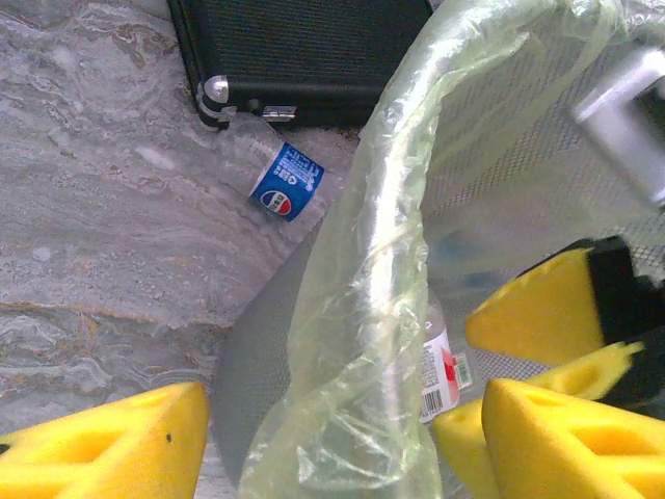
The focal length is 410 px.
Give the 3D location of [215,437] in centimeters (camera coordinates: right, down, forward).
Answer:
(-8.8, 13.5, 29.3)

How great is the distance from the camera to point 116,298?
0.30m

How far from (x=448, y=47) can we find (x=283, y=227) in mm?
296

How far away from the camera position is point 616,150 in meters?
0.11

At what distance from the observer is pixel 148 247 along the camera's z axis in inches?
12.56

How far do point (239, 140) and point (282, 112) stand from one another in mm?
60

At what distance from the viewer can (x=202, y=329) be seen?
0.32 meters

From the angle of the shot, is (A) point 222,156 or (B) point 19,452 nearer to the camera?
(B) point 19,452

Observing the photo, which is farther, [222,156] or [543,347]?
[222,156]

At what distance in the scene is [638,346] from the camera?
0.320 ft

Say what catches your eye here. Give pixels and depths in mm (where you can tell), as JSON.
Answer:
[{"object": "blue-labelled bottle", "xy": [278, 180], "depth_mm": 332}, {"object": "liner", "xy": [364, 301]}]

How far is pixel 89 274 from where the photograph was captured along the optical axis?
29.5 centimetres

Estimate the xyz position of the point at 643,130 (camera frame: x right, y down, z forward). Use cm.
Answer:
(7.9, -3.1, 10.4)

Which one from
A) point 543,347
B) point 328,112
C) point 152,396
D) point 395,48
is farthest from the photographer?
point 395,48

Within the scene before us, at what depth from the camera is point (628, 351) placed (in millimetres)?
98

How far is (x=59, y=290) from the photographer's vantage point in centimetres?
28.4

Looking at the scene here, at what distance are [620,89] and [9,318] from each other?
344 mm

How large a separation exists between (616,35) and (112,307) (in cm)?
32.4
